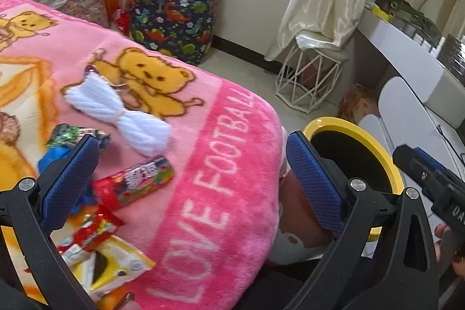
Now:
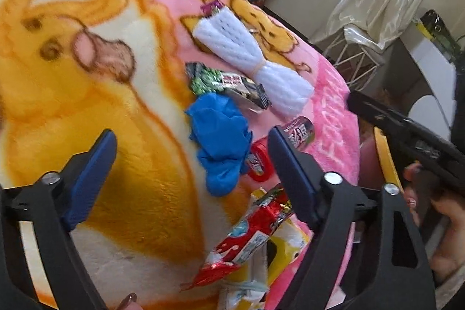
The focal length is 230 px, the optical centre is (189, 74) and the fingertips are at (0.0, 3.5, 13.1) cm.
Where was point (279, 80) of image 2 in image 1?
[132, 126]
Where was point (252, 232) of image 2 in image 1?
[72, 244]
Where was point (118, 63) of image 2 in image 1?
[8, 133]
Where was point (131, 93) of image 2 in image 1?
[15, 151]
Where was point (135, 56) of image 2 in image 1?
[21, 126]
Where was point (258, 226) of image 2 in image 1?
[76, 241]
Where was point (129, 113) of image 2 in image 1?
[12, 165]
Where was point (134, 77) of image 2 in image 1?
[19, 141]
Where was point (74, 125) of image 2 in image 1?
out of view
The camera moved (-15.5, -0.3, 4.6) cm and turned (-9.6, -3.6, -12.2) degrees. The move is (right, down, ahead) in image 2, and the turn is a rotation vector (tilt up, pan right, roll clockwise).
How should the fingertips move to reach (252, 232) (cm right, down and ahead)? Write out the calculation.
Match in image 1: (72, 244)
Lens distortion: too large to triangulate
Depth by eye ≈ 11.5 cm
Right of the camera ≈ 3.9 cm
Down from the camera ≈ 9.9 cm
Offset = (right, down, depth) - fingertips = (3.9, 9.9, 11.5) - (0.0, 3.5, 13.1) = (3.9, 6.4, -1.6) cm
Would the fingertips close on that exact spot? no
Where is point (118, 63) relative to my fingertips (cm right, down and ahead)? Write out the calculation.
Match in image 1: (8, 133)
Lens distortion: too large to triangulate
Depth by eye ≈ 18.2 cm
Right of the camera ≈ -5.9 cm
Down from the camera ≈ -0.9 cm
Offset = (right, down, depth) - fingertips = (-5.9, -0.9, 18.2) - (0.0, 3.5, 13.1) = (-5.9, -4.4, 5.1) cm
Would the fingertips close on that exact spot? no
